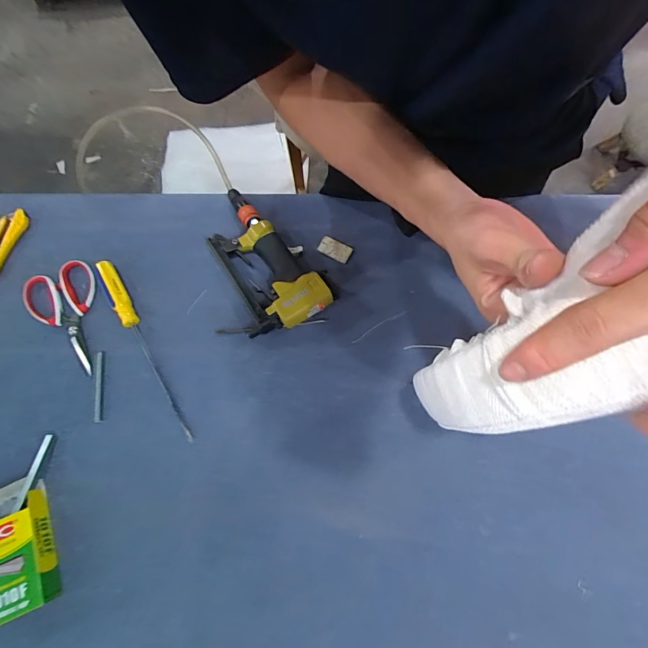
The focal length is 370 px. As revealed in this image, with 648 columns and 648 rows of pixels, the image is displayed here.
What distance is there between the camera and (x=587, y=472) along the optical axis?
18.97 inches

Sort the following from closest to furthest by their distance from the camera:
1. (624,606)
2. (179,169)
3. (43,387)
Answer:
1. (624,606)
2. (43,387)
3. (179,169)

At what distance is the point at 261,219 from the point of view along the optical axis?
60.0 centimetres

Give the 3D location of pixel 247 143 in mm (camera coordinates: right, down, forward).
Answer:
(-331, -782, 1609)

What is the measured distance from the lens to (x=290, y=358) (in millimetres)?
528

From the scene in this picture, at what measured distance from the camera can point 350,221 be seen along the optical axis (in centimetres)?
60.3

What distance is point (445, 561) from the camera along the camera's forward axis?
17.81 inches

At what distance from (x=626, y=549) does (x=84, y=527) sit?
26.54 inches

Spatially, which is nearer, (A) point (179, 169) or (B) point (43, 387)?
(B) point (43, 387)

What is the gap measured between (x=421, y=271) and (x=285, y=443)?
0.322 meters

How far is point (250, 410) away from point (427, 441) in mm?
244

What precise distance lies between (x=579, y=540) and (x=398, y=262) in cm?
43.1

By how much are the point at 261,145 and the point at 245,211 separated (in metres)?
1.221

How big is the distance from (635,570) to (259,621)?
452mm

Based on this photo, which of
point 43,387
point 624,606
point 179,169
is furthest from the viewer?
point 179,169

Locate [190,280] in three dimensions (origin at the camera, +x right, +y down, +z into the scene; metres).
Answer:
(-0.213, -0.069, 0.590)

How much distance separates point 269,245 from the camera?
579 millimetres

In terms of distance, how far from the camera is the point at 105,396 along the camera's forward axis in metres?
0.532

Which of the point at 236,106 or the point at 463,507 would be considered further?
the point at 236,106

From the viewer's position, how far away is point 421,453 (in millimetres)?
490

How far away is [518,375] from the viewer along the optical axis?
179 millimetres

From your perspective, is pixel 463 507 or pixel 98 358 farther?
pixel 98 358

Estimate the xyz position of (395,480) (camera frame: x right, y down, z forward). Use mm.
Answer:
(93, 203, 480)
